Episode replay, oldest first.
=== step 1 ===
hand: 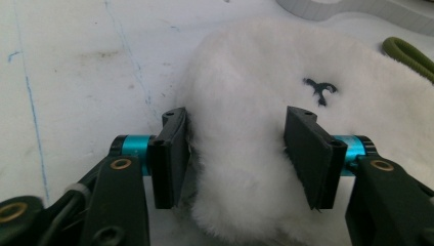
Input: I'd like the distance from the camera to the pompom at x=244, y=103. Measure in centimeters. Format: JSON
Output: {"result_cm": 10.5}
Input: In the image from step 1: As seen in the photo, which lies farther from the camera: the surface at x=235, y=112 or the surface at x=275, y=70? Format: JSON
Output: {"result": "surface at x=275, y=70"}
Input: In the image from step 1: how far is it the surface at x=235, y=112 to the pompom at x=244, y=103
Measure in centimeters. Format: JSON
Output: {"result_cm": 0.8}
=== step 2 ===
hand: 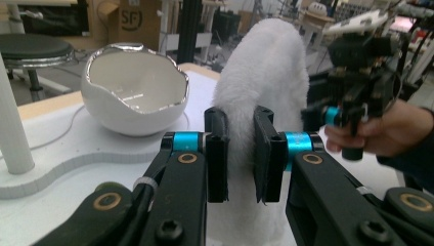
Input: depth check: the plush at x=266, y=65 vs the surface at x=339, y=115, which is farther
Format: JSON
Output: {"result": "surface at x=339, y=115"}
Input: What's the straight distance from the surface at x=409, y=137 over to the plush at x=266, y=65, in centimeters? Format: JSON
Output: {"result_cm": 23.5}
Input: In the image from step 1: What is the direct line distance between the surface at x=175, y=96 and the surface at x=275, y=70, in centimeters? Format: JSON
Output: {"result_cm": 6.0}
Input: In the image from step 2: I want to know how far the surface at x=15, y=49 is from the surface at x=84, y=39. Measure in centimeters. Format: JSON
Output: {"result_cm": 189.0}
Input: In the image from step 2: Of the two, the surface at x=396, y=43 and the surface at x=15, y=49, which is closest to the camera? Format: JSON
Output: {"result": "surface at x=396, y=43"}
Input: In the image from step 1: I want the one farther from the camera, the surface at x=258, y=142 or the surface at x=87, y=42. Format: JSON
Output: {"result": "surface at x=87, y=42"}
